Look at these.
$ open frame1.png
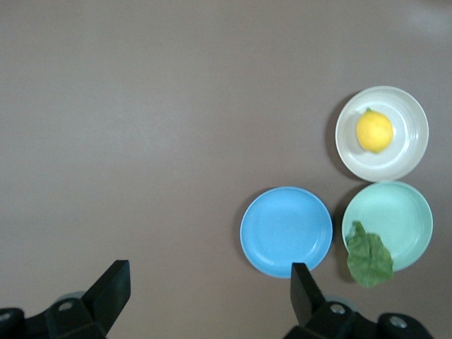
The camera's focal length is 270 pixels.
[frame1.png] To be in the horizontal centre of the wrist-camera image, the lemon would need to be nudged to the left.
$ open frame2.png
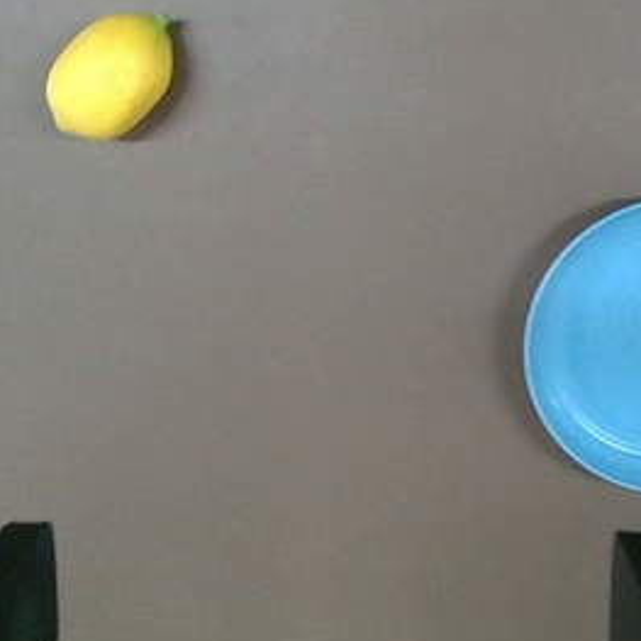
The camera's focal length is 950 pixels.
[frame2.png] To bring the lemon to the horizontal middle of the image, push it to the right.
